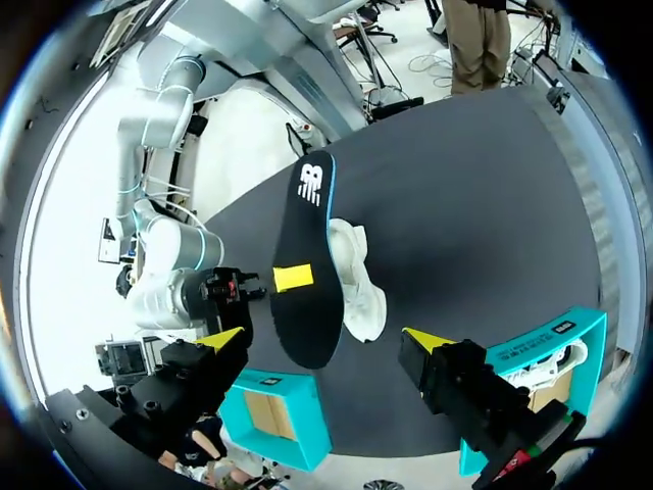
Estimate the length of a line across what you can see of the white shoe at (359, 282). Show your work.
Real size ≈ 26.6 cm
Opposite edges: (349, 224), (370, 340)
Size in the image = √((370 - 349)² + (340 - 224)²) = 118 px
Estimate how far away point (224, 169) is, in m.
2.193
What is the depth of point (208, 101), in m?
3.007
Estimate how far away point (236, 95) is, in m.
2.452
